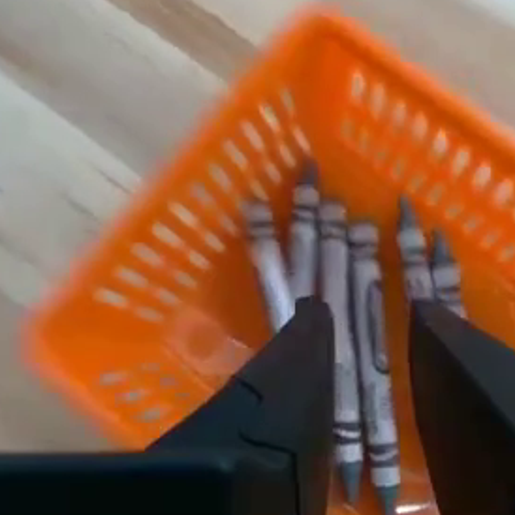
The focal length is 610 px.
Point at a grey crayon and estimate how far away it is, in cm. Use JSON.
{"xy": [333, 217], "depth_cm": 19.4}
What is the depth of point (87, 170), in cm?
20.5
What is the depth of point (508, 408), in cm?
6.6
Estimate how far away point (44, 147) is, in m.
0.207
